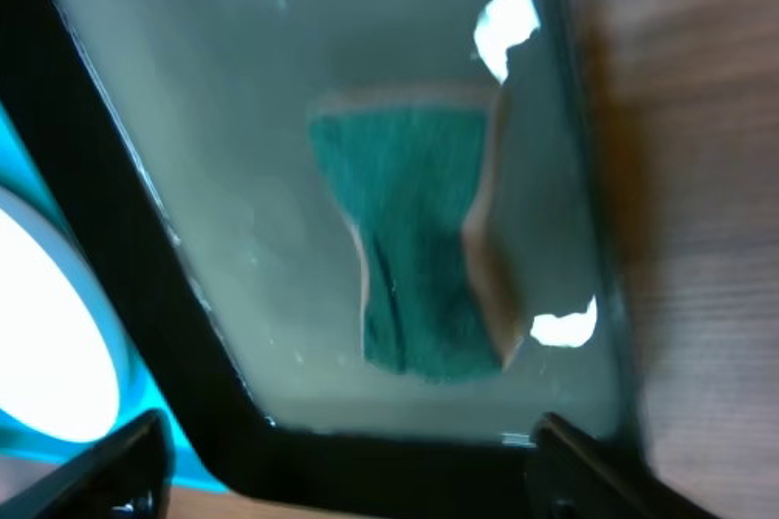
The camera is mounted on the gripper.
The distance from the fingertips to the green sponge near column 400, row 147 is 8.7 centimetres.
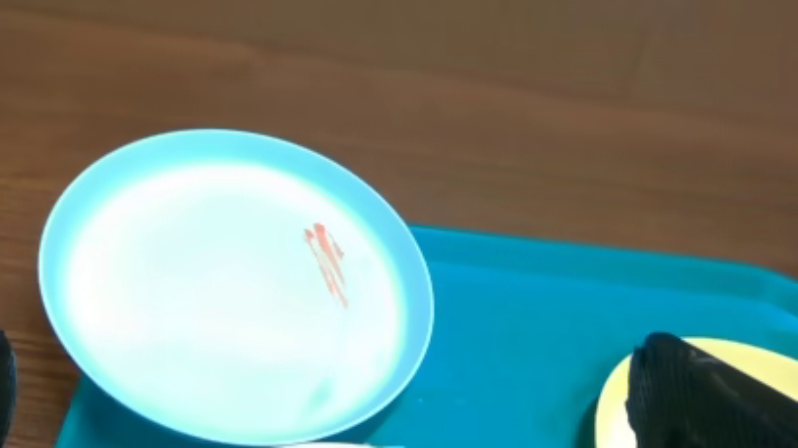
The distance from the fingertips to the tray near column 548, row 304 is 29.7 centimetres.
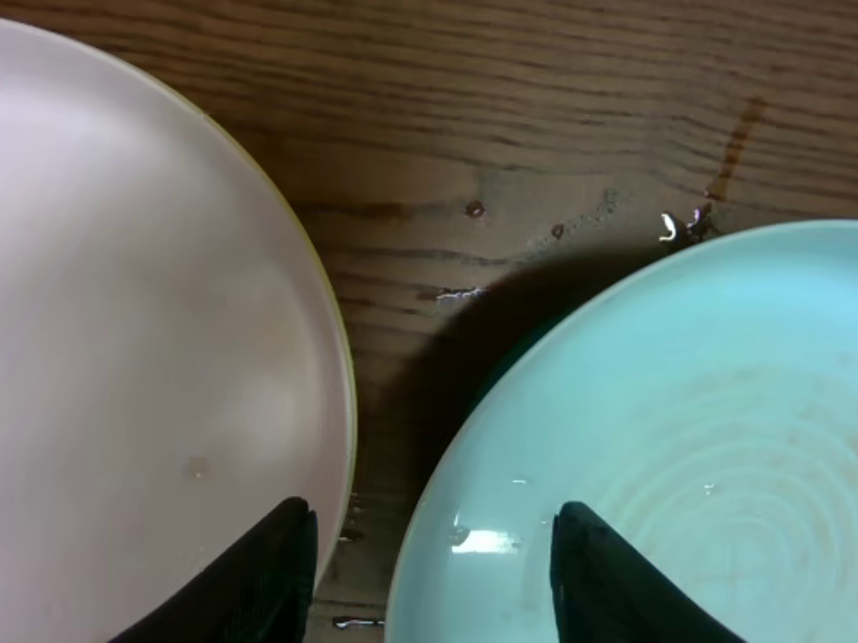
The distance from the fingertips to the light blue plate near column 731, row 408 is 10.4 centimetres.
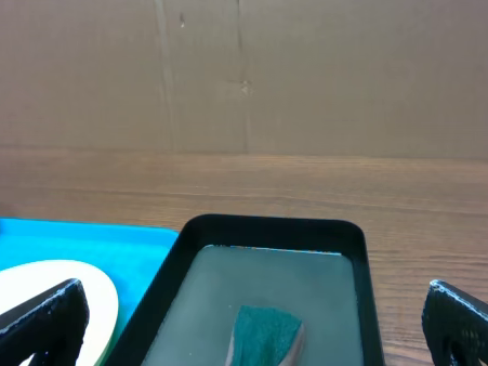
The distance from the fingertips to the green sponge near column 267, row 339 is 18.8 centimetres.
